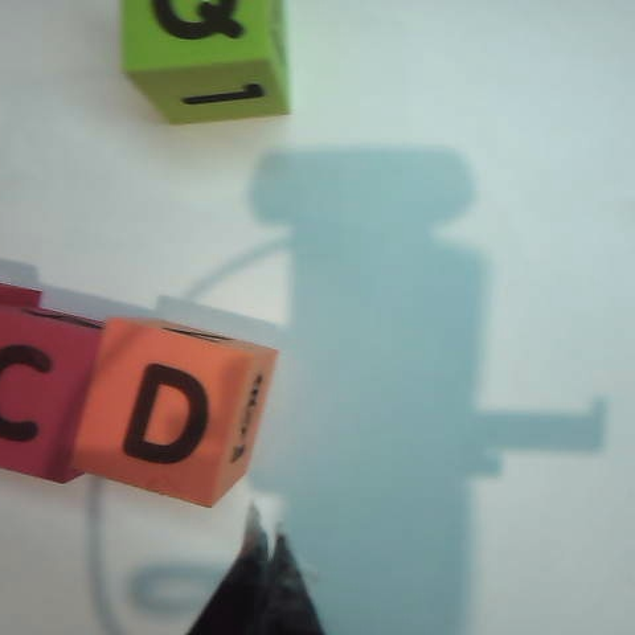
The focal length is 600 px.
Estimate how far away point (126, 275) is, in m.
0.248
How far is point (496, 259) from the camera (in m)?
0.235
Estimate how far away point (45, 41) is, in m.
0.254
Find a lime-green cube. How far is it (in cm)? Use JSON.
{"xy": [207, 60], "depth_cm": 19.7}
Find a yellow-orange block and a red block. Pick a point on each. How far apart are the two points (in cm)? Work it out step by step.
Yellow-orange block: at (175, 404), depth ≈ 19.4 cm
Red block: at (19, 364), depth ≈ 19.9 cm
Gap across the image ≈ 5.4 cm
Depth gap = 19.9 − 19.4 = 0.5 cm
Total distance = √(gap across the image² + depth gap²) = √(5.4² + 0.5²) = 5.4 cm
